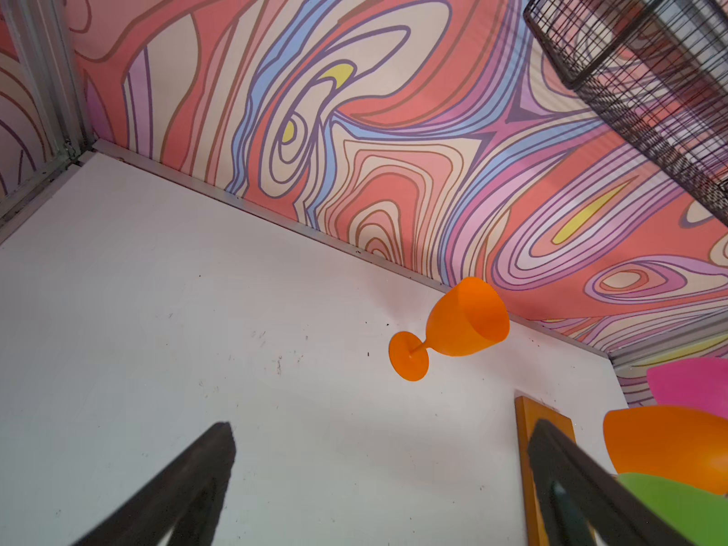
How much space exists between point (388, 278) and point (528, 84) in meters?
0.336

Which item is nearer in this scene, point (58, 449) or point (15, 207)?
point (58, 449)

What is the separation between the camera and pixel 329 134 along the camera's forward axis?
1.411ft

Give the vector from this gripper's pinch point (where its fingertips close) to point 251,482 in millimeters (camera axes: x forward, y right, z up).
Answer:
(232, -120, -155)

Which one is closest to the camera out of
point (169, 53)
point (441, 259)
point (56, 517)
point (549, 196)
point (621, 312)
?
point (56, 517)

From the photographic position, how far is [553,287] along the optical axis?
0.628m

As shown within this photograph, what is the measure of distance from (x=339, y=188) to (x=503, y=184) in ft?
0.851

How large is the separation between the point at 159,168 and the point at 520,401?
694mm

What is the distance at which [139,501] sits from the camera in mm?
67

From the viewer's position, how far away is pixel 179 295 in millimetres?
388

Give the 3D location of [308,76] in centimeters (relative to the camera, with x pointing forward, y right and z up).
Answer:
(37.7, -6.8, 22.8)

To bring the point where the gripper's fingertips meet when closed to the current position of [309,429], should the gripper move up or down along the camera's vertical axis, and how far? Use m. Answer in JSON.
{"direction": "down", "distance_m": 0.128}

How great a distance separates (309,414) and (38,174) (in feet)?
1.499

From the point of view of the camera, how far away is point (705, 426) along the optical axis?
0.902ft

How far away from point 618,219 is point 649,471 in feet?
1.192

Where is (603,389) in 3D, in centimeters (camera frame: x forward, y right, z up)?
(68.0, 55.0, -24.9)

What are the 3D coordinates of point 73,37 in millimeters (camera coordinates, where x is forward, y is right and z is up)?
(369, -340, 258)

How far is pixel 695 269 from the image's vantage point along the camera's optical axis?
553 millimetres

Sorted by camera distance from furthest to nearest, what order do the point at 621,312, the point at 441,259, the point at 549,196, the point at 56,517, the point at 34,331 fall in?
the point at 621,312 > the point at 441,259 > the point at 549,196 > the point at 34,331 > the point at 56,517

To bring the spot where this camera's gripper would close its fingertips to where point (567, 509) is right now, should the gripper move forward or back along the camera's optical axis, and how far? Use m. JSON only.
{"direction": "back", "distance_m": 0.018}

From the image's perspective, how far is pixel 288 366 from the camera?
0.402m

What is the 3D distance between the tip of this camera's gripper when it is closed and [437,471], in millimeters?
396

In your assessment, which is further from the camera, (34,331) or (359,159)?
(359,159)

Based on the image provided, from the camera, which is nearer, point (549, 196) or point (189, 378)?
point (189, 378)

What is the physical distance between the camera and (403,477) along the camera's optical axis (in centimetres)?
39.5

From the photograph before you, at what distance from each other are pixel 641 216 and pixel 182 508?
66.2cm

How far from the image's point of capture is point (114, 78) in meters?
0.400
